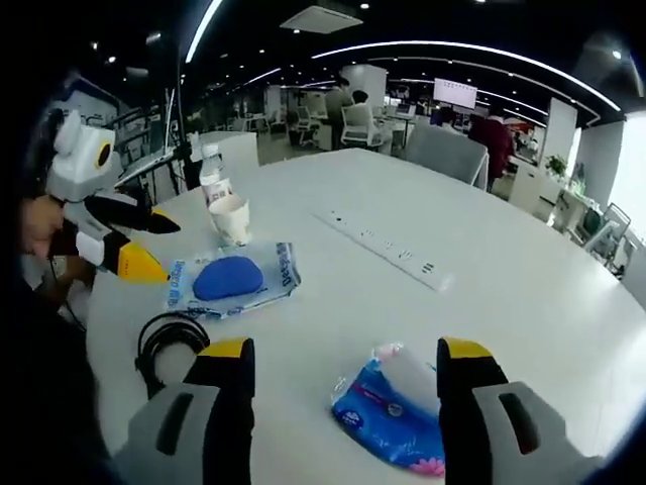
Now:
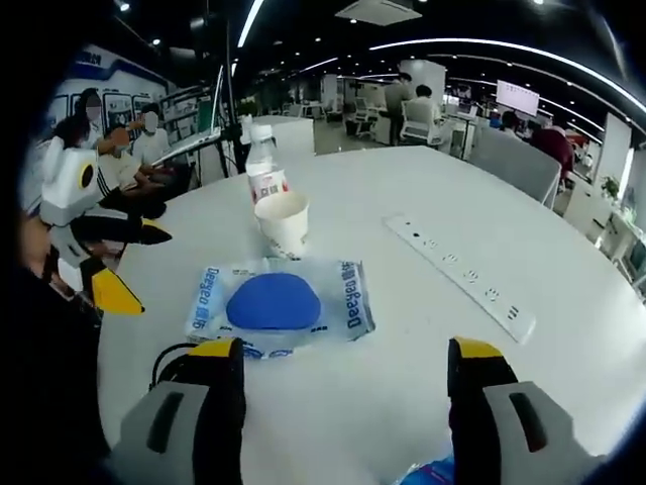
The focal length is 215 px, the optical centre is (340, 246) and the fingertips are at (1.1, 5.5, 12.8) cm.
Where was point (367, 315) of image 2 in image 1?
[295, 274]
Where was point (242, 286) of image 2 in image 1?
[203, 270]
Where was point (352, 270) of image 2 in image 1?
[284, 247]
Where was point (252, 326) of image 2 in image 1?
[213, 297]
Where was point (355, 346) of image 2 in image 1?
[290, 299]
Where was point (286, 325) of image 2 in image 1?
[238, 292]
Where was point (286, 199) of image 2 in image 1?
[231, 199]
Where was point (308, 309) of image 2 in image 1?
[253, 279]
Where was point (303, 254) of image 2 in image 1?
[247, 241]
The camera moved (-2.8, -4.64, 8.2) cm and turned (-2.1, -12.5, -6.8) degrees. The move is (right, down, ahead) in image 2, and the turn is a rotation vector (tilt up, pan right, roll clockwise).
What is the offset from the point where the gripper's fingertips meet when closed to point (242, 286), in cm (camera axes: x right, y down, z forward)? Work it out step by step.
Same point in image 1: (203, 270)
Lens distortion: too large to triangulate
Depth ≈ 24.6 cm
Right of the camera ≈ -12.2 cm
Down from the camera ≈ 4.9 cm
From the fingertips = (right, down, depth) − fingertips = (-12.2, 4.9, 24.6) − (1.1, 5.5, 12.8) = (-13.3, -0.6, 11.8) cm
Between the fingers? no
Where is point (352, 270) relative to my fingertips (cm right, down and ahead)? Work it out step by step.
Same point in image 1: (284, 247)
Lens distortion: small
Without the rotation = (284, 247) rotated by (2.1, 12.5, 6.8) degrees = (333, 235)
Shift in y = 235 − 270 = -35 px
Pixels from centre = 235 − 246 = -11 px
Depth = (focal length × move down − pixels from centre × move ahead) / shift = (215 × (-4.64) − (-11) × 8.2) / (-35) = (-997.6 − (-90.2)) / (-35) = -907.4 / (-35) = 25.9 cm
Right of the camera = (x − centre x) × depth / focal length = (352 − 340) × 25.9 / 215 = 1.4 cm
Down from the camera = (y − centre y) × depth / focal length = (270 − 246) × 25.9 / 215 = 2.9 cm
From the fingertips = (right, down, depth) − fingertips = (1.4, 2.9, 25.9) − (1.1, 5.5, 12.8) = (0.3, -2.6, 13.1) cm
Between the fingers? no
